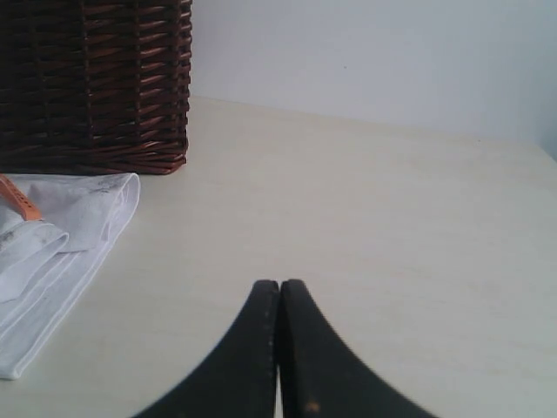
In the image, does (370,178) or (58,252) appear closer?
(58,252)

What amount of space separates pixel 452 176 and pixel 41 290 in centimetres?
48.4

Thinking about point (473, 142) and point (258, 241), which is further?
point (473, 142)

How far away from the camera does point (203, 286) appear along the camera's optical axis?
35.3cm

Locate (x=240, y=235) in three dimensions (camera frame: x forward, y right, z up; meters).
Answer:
(0.412, -0.035, -0.043)

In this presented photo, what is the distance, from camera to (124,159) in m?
0.459

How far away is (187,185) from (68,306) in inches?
7.32

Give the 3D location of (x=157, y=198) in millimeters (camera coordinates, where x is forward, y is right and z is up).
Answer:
(443, -123, -7)

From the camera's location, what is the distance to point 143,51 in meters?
0.403

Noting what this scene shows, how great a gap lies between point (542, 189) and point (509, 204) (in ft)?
0.270

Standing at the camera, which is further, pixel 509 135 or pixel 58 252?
pixel 509 135

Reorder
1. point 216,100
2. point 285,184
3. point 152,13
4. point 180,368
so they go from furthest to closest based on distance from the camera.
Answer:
point 216,100, point 285,184, point 152,13, point 180,368

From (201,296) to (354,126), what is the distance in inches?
15.96

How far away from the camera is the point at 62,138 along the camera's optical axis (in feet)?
1.403

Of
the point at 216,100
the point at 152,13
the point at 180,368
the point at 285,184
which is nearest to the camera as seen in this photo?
the point at 180,368

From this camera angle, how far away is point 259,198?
468mm

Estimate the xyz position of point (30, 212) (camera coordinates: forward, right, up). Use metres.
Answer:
(0.342, -0.194, -0.017)

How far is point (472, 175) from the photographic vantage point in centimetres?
57.8

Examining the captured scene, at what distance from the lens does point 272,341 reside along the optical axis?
0.086 m

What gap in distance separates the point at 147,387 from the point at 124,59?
282 millimetres

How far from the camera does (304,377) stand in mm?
72

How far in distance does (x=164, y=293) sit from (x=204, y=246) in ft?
0.214

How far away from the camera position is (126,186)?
414 millimetres
